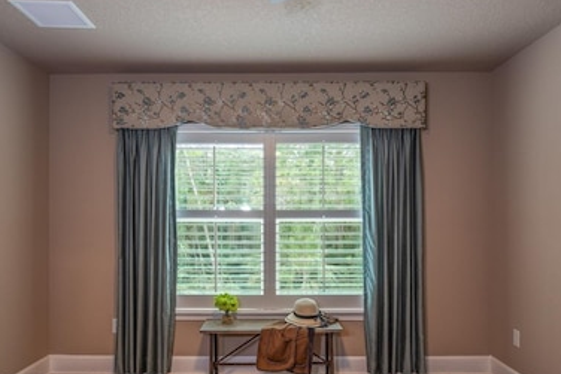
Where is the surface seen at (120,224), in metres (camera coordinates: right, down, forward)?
(-1.33, 0.32, 3.61)

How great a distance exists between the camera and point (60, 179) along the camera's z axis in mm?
3717

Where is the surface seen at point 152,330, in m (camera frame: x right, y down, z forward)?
(-1.05, 1.18, 3.49)

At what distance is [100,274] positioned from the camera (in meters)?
3.63

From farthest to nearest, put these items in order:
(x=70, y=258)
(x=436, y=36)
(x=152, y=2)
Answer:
(x=70, y=258)
(x=436, y=36)
(x=152, y=2)

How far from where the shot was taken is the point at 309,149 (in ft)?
12.6

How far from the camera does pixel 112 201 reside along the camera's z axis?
3.69 meters

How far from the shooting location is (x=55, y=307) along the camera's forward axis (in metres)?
3.60

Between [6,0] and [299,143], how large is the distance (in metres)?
2.22

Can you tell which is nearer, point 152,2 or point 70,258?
point 152,2

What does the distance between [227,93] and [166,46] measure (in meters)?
0.64

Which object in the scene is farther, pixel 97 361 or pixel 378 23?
pixel 97 361

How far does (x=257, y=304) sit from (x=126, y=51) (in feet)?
7.30

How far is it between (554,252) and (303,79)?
7.38ft

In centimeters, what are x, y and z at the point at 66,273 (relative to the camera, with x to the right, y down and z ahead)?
(-181, 74, 364)

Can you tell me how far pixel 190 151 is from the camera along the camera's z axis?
12.5ft

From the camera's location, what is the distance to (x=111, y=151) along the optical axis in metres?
3.73

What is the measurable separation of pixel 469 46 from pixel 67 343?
3.89 meters

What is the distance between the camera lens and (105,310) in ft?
11.8

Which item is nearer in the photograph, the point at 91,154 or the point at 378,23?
the point at 378,23

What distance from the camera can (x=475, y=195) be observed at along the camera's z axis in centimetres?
375

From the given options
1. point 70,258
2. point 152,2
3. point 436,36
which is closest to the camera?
point 152,2

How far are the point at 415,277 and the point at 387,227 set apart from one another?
48cm
